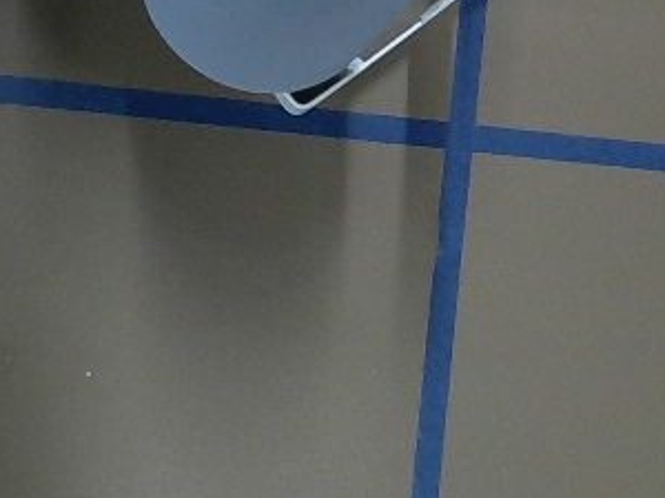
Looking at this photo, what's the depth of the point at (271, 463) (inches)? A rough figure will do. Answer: It's about 14 in away.
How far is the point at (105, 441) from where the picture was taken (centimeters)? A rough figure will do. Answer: Roughly 36 cm.
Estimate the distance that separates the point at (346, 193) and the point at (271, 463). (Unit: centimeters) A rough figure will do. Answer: Around 10 cm, point to point.
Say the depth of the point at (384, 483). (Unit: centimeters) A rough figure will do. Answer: Maybe 38 cm.
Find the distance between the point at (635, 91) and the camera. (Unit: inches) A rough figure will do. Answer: It's about 15 in away.
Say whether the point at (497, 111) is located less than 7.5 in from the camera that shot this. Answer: no
